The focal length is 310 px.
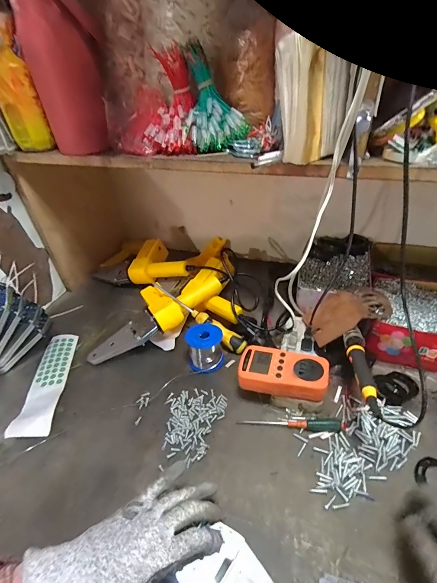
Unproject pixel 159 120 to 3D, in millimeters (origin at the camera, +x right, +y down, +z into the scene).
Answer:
(-84, -240, 478)

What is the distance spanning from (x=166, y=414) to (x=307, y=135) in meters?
0.42

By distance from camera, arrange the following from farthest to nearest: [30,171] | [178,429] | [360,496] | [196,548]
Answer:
[30,171]
[178,429]
[360,496]
[196,548]

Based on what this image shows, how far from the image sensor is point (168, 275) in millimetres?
690

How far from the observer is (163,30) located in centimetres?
46.4

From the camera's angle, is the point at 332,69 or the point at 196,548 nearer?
the point at 196,548

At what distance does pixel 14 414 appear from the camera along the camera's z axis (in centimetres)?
47.2

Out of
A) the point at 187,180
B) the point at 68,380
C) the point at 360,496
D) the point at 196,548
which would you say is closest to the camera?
the point at 196,548

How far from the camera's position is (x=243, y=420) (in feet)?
1.45

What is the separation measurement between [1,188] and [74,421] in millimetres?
436

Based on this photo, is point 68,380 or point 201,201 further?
point 201,201

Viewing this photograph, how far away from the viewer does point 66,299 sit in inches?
29.54

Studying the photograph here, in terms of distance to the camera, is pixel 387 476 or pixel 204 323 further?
pixel 204 323

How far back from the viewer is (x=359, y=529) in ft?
1.04

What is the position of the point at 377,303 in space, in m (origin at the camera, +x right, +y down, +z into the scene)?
(0.263, 0.024, 0.503)

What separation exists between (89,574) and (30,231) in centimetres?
60.4

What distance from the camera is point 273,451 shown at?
40.3 centimetres

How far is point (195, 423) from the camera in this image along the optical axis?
440mm

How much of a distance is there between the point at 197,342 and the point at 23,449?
11.55 inches

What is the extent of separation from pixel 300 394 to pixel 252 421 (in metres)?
0.08

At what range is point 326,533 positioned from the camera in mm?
317

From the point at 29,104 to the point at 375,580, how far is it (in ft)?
2.52

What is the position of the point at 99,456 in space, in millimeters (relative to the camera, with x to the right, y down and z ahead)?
(-165, 232, 408)
